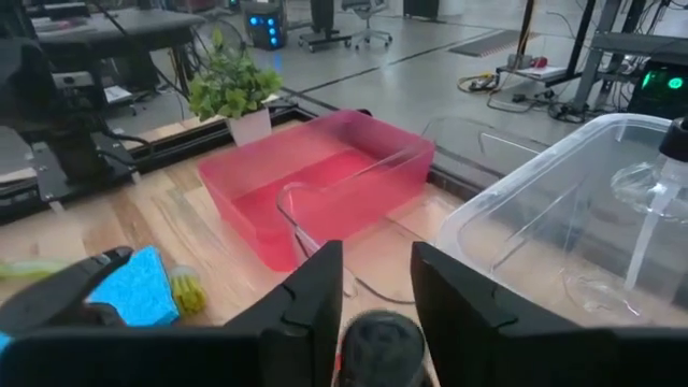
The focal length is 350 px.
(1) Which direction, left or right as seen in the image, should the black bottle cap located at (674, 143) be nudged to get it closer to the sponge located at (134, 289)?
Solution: left
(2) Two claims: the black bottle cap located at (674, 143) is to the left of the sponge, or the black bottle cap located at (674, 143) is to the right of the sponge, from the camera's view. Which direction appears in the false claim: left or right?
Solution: left
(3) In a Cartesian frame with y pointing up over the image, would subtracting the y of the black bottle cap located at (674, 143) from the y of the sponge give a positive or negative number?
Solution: negative
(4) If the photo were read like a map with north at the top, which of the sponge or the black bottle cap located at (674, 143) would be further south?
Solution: the sponge
